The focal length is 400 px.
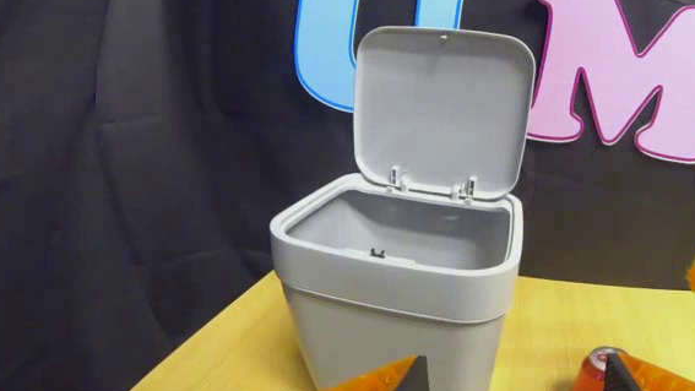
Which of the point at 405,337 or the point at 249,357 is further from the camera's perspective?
the point at 249,357

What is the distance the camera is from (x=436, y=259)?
46.9 cm

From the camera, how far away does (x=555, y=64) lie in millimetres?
506

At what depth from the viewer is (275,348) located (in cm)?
56.9

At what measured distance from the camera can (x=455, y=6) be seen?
53.1 cm

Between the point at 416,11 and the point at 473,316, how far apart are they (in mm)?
520

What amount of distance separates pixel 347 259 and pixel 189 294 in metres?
0.824

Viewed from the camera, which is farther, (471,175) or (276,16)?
(276,16)

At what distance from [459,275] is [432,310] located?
4.1cm

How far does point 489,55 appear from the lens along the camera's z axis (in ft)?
1.163

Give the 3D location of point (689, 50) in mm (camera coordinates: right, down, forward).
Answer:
(499, -273, 395)

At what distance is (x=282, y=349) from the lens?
22.25 inches

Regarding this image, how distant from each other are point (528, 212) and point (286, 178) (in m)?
0.474

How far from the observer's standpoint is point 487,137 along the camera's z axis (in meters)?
0.390

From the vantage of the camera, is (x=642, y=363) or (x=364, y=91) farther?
(x=364, y=91)

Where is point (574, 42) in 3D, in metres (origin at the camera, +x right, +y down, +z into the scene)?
(0.321, -0.274, 0.479)

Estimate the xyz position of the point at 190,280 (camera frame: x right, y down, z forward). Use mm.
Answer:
(-426, 230, 940)

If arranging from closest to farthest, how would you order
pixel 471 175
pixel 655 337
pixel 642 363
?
1. pixel 642 363
2. pixel 471 175
3. pixel 655 337

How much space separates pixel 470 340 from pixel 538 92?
0.453 metres

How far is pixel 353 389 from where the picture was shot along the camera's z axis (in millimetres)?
125

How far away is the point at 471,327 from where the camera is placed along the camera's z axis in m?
0.272

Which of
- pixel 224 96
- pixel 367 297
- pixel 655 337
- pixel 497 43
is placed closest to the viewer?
pixel 367 297

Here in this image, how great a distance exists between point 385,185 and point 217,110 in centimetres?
50.6
